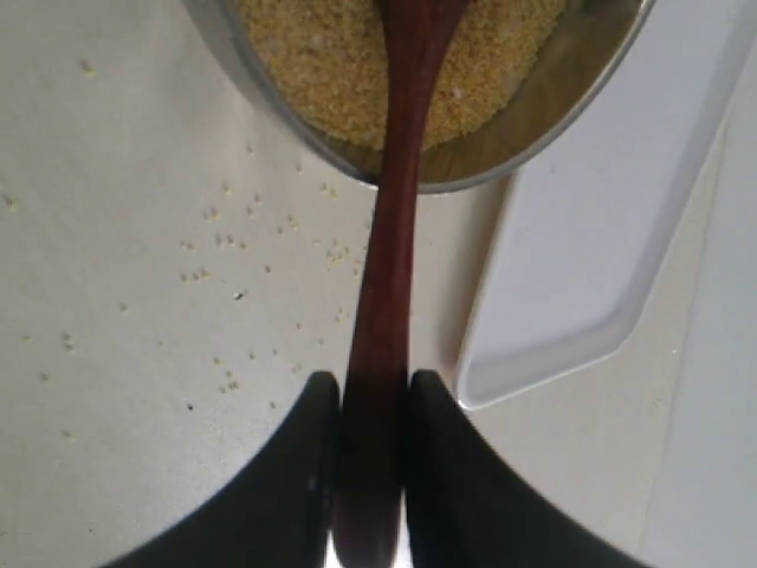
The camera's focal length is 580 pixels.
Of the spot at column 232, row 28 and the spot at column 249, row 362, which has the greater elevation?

The spot at column 232, row 28

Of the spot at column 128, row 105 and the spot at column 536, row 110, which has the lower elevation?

The spot at column 128, row 105

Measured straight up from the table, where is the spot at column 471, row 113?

5.2 cm

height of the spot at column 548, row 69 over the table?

5.6 cm

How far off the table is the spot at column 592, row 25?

6.0 cm

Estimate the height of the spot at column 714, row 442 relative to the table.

4.9 cm

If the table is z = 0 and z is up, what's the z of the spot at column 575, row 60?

6.0 cm

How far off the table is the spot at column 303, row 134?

6.3 cm

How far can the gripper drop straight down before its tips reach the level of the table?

8.8 cm

